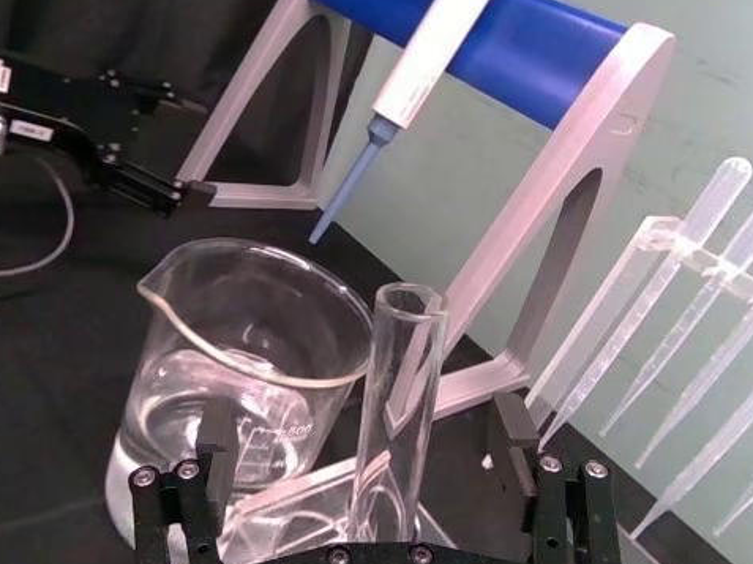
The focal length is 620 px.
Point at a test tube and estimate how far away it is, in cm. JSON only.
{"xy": [733, 174], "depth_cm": 30.9}
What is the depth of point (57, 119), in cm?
35.0
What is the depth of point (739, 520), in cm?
65.3
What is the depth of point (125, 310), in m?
0.40
